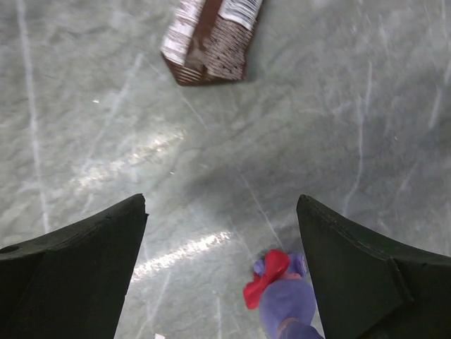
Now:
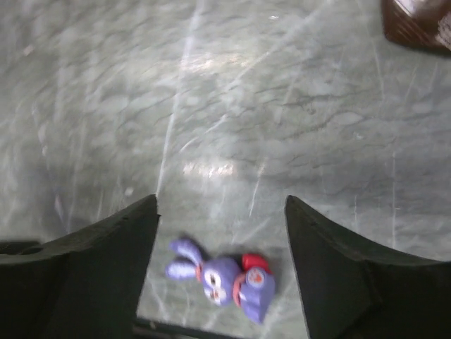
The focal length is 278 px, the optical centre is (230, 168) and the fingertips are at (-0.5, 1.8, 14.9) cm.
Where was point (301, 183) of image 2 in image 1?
[180, 226]
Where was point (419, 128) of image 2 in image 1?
[245, 140]
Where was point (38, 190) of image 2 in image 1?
out of view
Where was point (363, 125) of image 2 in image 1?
[203, 155]
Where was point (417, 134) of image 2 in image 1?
[246, 145]
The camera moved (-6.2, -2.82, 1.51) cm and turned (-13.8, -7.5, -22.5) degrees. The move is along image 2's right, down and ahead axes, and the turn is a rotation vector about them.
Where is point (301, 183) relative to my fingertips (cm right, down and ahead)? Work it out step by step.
In image 1: (180, 226)
Lens distortion: small
With the camera's turn undone = (180, 226) rotated by (13.8, 7.5, 22.5) degrees = (212, 144)
Disparity in x = 212 − 301 = -89 px
Pixels from centre = 212 − 230 = -18 px
Depth = (focal length × move right − pixels from centre × move ahead) ÷ disparity = (278 × (-6.2) − (-18) × 1.51) ÷ (-89) = (-1723.6 − (-27.18)) ÷ (-89) = -1696.42 ÷ (-89) = 19.1 cm
Right of the camera = (x − centre x) × depth ÷ focal length = (301 − 230) × 19.1 ÷ 278 = 4.9 cm
Down from the camera = (y − centre y) × depth ÷ focal length = (183 − 168) × 19.1 ÷ 278 = 1.0 cm
From the fingertips = (right, down, depth) − fingertips = (4.9, 1.0, 19.1) − (-0.5, 1.8, 14.9) = (5.4, -0.8, 4.2) cm
Would closing now pinch that exact spot? no
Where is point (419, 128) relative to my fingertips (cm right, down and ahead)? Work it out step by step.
In image 1: (245, 140)
Lens distortion: small
With the camera's turn undone = (245, 140) rotated by (13.8, 7.5, 22.5) degrees = (307, 86)
Disparity in x = 307 − 419 = -112 px
Pixels from centre = 307 − 230 = 77 px
Depth = (focal length × move right − pixels from centre × move ahead) ÷ disparity = (278 × (-6.2) − 77 × 1.51) ÷ (-112) = (-1723.6 − 116.27) ÷ (-112) = -1839.87 ÷ (-112) = 16.4 cm
Right of the camera ≈ 11.3 cm
Down from the camera ≈ -2.3 cm
From the fingertips = (right, down, depth) − fingertips = (11.3, -2.3, 16.4) − (-0.5, 1.8, 14.9) = (11.8, -4.1, 1.5) cm
Would closing now pinch that exact spot? no
